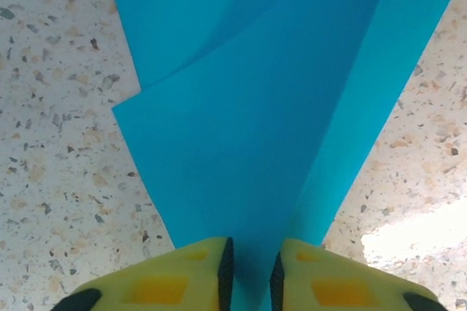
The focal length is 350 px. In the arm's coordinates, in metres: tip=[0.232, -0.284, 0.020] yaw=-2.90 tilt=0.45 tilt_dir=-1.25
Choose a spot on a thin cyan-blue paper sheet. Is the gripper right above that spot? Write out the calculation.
Thin cyan-blue paper sheet: pixel (255, 91)
Where the gripper would land: (252, 242)
Offset right in the image ~ 0.002 m
Offset up in the image ~ 0.044 m
Image right, in the arm's axes = (cos(yaw), sin(yaw)) = (cos(-2.90), sin(-2.90)) = (-0.971, -0.239)
Image up, in the arm's axes = (-sin(yaw), cos(yaw)) = (0.239, -0.971)
Move = offset right * image right + offset up * image up = 0.002 * (-0.971, -0.239) + 0.044 * (0.239, -0.971) = (0.009, -0.043) m
Goal = tip + move = (0.232, -0.284) + (0.009, -0.043) = (0.241, -0.327) m
Distance to move = sqrt(0.009**2 + (-0.043)**2) = 0.044 m
Lined up (within 0.02 m)? 0.044 >= 0.02, so no
